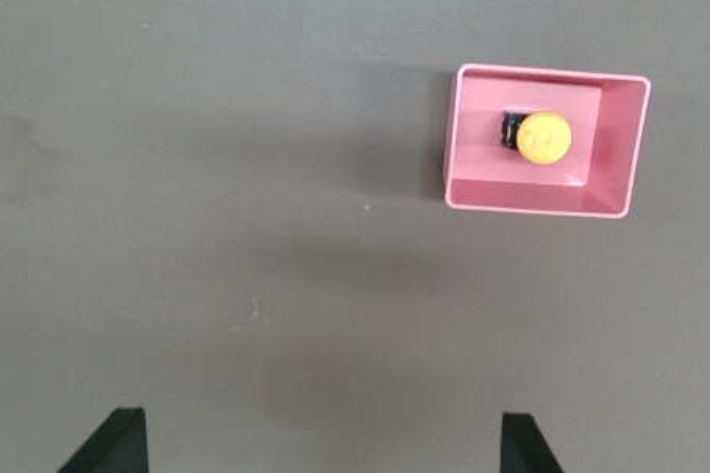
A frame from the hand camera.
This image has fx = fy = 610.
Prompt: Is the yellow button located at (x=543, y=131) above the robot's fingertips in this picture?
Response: Yes.

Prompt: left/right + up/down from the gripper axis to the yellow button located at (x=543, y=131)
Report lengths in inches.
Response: 5.6 in to the right, 3.3 in up.

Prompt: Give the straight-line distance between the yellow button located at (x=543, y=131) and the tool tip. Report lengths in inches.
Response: 13.1 in.

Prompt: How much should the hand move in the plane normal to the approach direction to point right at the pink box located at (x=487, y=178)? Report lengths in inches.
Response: 4.6 in to the right, 1.7 in up.

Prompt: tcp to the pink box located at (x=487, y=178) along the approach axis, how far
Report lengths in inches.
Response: 14.6 in.

